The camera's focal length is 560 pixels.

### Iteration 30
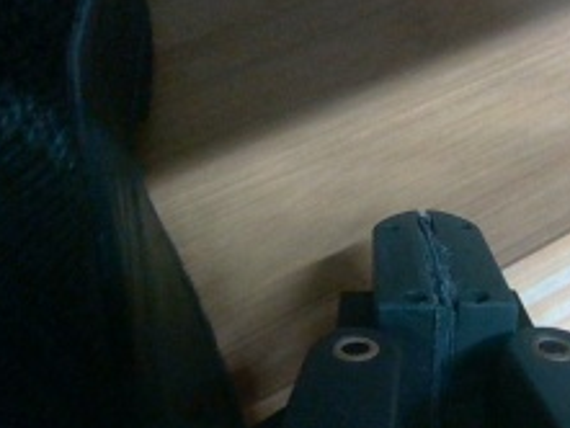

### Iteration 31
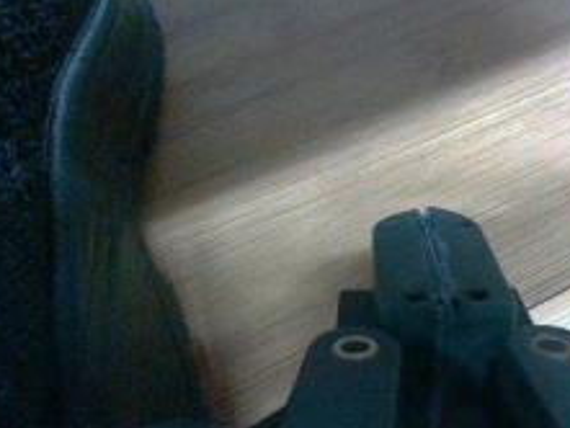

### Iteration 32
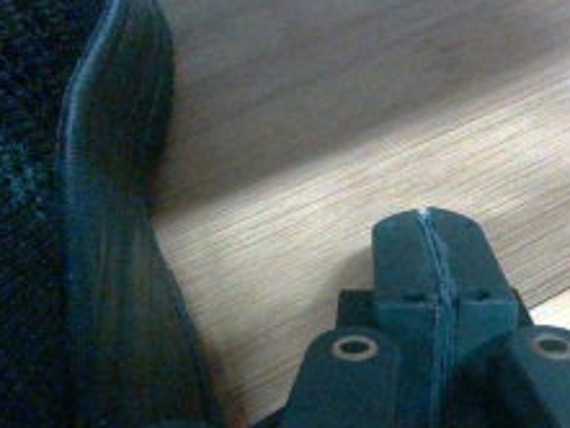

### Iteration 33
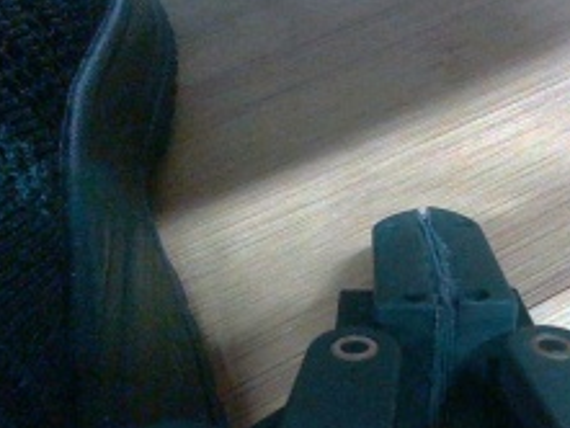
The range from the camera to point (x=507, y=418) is 65 millimetres.
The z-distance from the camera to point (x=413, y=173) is 131 millimetres.
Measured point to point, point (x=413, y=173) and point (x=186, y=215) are 55 millimetres apart.
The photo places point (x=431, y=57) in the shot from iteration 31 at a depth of 152 millimetres.
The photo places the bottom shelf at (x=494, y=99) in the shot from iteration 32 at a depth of 139 millimetres.
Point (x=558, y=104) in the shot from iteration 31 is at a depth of 134 millimetres.
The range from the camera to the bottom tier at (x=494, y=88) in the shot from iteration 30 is 145 millimetres.
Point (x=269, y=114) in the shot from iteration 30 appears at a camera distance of 150 millimetres.
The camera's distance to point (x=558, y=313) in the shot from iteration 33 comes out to 104 millimetres.
